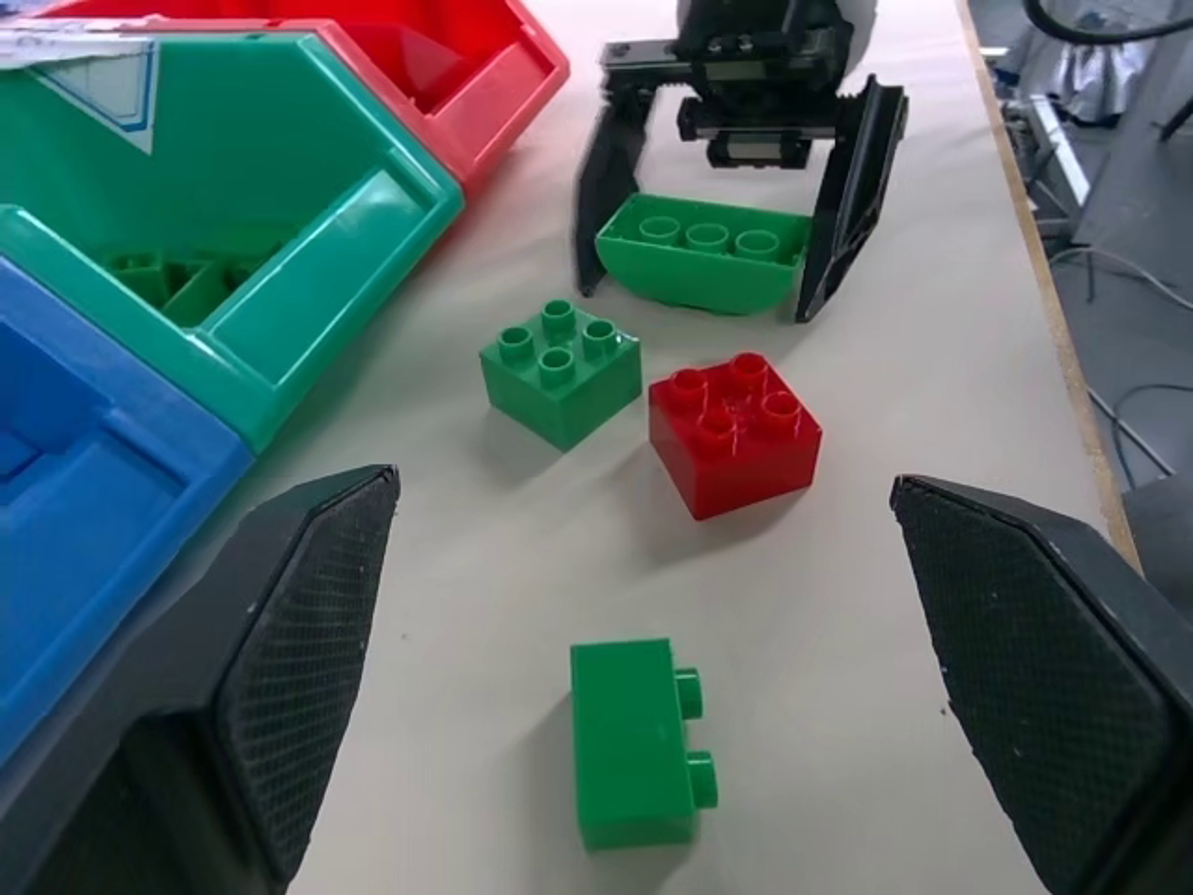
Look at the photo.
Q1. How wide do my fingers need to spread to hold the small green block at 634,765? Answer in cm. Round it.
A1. about 2 cm

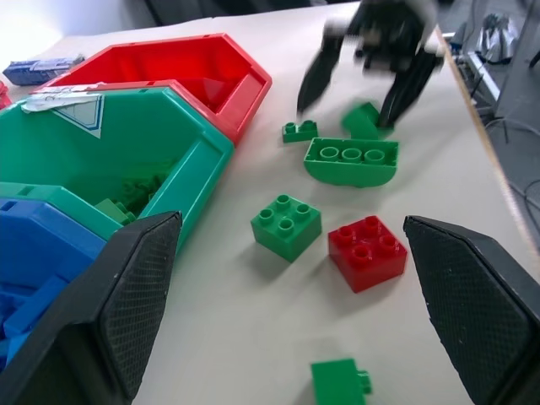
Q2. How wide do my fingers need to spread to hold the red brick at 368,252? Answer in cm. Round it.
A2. about 4 cm

